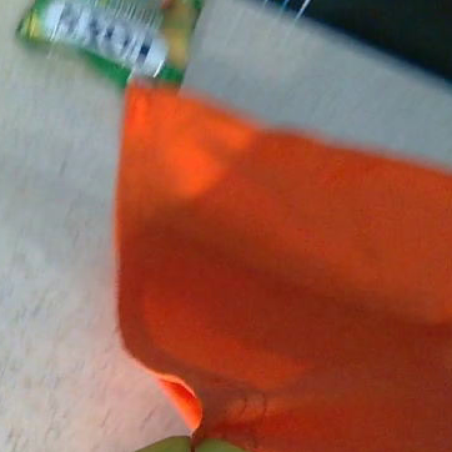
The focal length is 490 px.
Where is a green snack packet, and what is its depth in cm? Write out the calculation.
Location: (132, 33)
Edges: (19, 37), (191, 37)
Size in the image = 191 - 19 = 172 px
Physical size: about 13.8 cm
Depth = focal length * physical size / size in the image = 490 * 13.8 / 172 = 39.3 cm
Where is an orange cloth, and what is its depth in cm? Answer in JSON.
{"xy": [363, 319], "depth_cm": 36.2}
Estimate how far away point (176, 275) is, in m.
0.344
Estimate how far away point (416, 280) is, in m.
0.386
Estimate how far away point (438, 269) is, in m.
0.395
